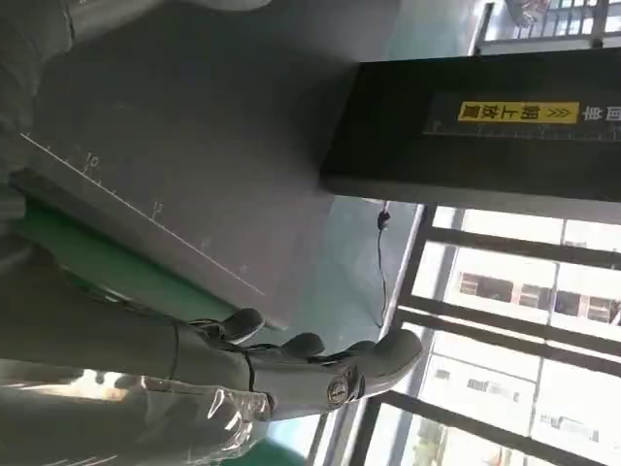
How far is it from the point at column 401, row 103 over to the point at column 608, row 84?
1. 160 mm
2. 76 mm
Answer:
1
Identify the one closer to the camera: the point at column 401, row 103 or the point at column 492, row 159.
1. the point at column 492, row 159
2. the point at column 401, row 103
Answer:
1
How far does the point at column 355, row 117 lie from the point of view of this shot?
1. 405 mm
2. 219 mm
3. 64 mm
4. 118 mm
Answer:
1
